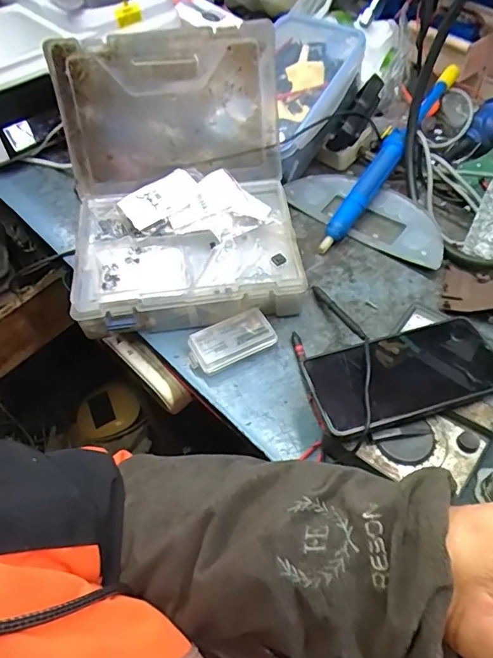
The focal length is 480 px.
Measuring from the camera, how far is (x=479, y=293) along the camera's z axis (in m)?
0.50

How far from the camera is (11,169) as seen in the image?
2.067 ft

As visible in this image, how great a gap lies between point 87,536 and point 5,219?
2.012 feet

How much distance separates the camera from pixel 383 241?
57.6cm

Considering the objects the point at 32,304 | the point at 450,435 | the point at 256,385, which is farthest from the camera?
the point at 32,304

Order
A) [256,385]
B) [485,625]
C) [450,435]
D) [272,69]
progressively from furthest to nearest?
1. [272,69]
2. [256,385]
3. [450,435]
4. [485,625]

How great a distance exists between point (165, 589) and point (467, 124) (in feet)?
2.08

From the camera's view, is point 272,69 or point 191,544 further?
point 272,69

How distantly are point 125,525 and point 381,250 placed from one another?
0.42 metres

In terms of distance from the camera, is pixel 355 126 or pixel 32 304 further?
pixel 32 304

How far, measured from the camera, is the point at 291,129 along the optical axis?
569mm

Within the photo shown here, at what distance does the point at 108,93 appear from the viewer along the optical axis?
498 millimetres

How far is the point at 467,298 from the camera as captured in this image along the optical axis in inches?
19.78

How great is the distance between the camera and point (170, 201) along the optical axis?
20.09 inches

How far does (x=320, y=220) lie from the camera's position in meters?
0.62

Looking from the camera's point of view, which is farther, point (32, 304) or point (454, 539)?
point (32, 304)

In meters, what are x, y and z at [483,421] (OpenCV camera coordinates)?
(0.189, 0.074, 0.385)

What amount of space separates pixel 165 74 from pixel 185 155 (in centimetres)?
9.5

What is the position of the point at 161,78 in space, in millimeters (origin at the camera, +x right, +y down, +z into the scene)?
(-84, -249, 480)

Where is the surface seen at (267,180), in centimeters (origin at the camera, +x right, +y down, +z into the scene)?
(2.4, -17.4, 56.5)

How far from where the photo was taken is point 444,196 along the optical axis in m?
0.61

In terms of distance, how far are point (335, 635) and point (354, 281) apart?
0.37 metres

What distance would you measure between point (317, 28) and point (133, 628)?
704 millimetres
